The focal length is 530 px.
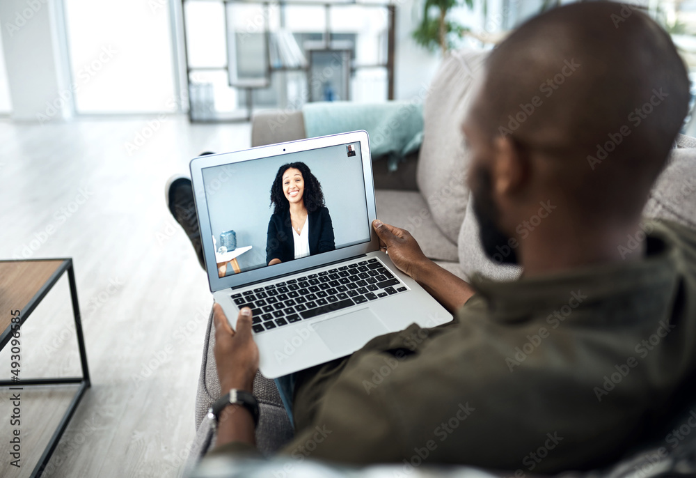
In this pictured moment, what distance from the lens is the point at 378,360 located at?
2.15 ft

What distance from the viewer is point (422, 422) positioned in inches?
20.3

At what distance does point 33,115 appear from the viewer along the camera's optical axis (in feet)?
15.5

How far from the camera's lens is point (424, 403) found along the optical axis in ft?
1.70

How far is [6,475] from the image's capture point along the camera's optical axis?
1293 millimetres

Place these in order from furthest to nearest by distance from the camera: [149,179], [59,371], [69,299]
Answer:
[149,179] > [69,299] > [59,371]

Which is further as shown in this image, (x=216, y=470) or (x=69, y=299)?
(x=69, y=299)

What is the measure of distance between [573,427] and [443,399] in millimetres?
124

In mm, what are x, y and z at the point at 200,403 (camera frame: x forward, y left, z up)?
(1006, 281, -312)

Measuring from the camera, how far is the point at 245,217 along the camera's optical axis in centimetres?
104

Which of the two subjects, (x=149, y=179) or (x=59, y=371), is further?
(x=149, y=179)

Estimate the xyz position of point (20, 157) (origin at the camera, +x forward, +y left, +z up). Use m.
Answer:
(3.76, 2.33, 0.58)

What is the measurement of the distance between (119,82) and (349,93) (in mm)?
2146

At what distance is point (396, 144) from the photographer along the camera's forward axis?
6.75 feet

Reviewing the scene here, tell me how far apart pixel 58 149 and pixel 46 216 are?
1391mm

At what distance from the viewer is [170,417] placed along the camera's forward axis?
59.7 inches

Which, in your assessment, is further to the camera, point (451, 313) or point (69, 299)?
point (69, 299)

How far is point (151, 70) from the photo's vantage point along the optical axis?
193 inches

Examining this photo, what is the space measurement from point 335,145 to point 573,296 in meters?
0.71

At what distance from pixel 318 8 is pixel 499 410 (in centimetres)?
484

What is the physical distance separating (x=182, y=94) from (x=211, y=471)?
5045 millimetres

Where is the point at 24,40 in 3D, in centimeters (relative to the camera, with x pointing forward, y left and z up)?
(455, 279, 171)

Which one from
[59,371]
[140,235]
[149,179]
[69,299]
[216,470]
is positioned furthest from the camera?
[149,179]
